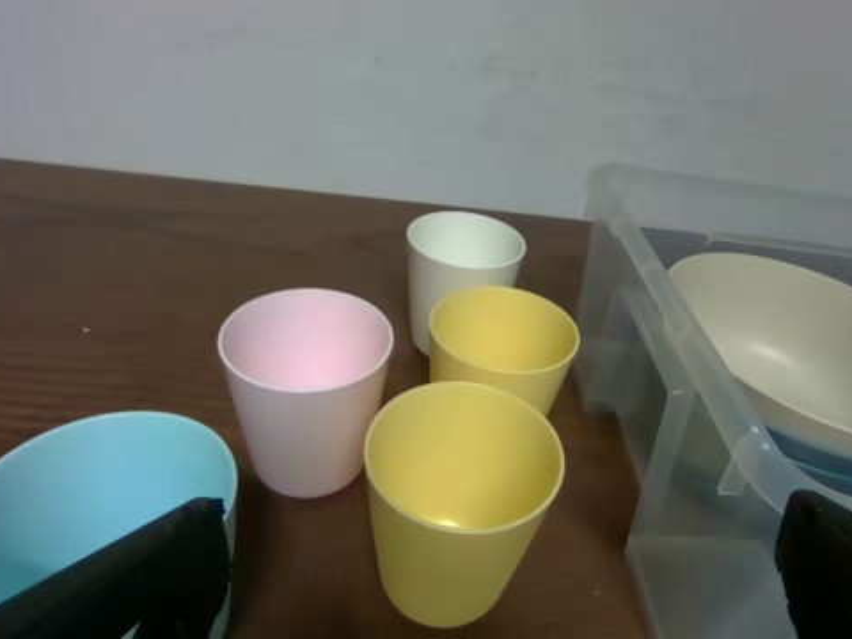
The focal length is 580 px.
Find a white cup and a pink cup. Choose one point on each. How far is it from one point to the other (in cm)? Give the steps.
White cup: at (465, 247), depth ≈ 39.0 cm
Pink cup: at (304, 343), depth ≈ 29.5 cm
Difference in the image plane ≈ 9.9 cm
Depth difference = 39.0 − 29.5 = 9.5 cm
Total distance = √(difference in the image plane² + depth difference²) = √(9.9² + 9.5²) = 13.7 cm
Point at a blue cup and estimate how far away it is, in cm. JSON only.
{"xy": [110, 469], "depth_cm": 20.8}
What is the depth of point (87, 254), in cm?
42.8
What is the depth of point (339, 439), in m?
0.258
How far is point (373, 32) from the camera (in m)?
0.508
